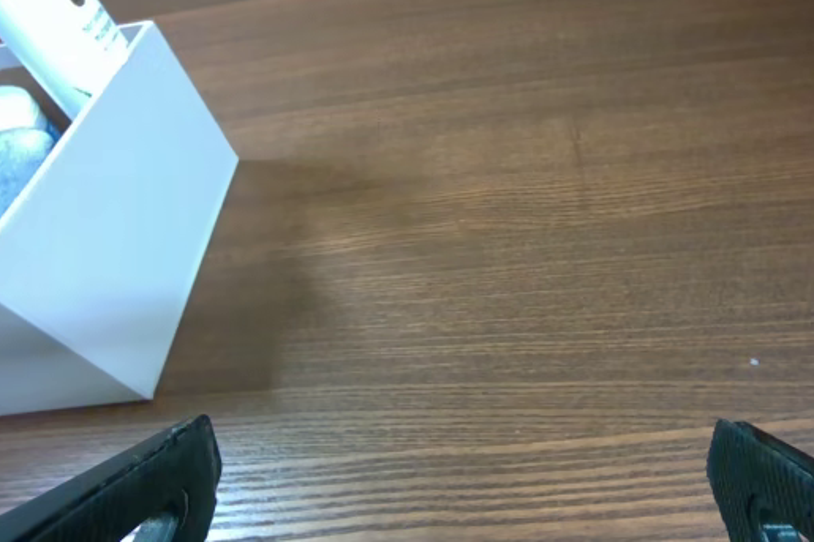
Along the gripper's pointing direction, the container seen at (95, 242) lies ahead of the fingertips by 13.7 cm.
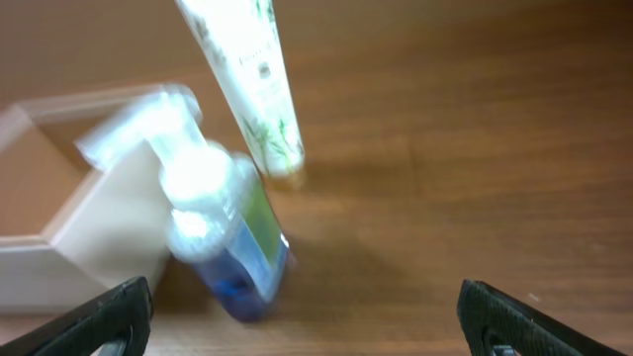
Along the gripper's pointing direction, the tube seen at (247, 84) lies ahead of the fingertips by 18.3 cm.
